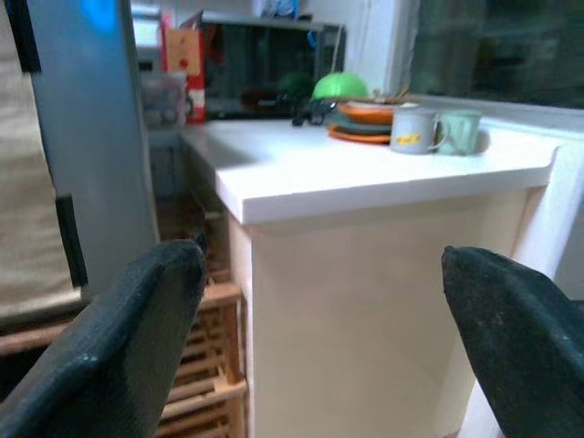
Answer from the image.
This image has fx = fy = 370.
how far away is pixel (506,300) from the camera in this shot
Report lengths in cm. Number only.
7
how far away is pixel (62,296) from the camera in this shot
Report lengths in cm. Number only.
42
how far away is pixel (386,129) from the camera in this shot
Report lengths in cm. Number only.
80
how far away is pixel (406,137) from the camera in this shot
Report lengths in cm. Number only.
71
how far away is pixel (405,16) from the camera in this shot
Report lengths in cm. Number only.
111
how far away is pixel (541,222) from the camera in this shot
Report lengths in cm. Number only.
69
